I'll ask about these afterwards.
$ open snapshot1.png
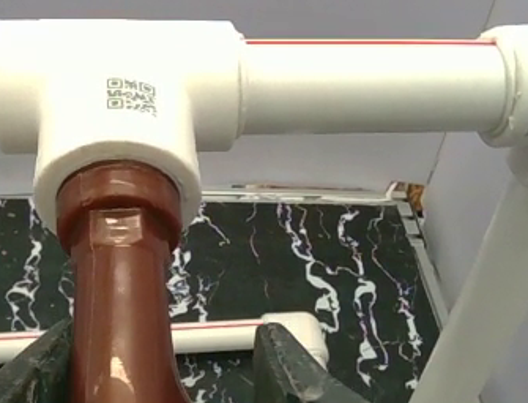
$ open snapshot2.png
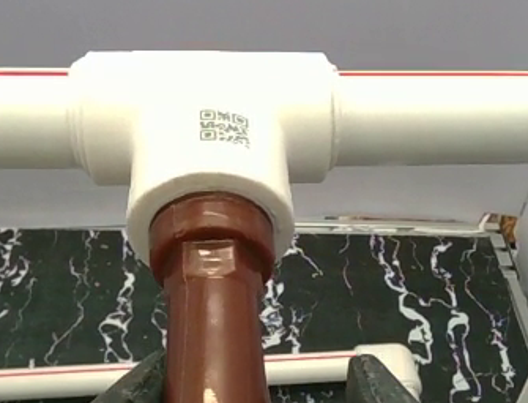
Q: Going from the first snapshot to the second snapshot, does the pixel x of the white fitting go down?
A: No
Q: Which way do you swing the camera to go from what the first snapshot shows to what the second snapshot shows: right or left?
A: Left
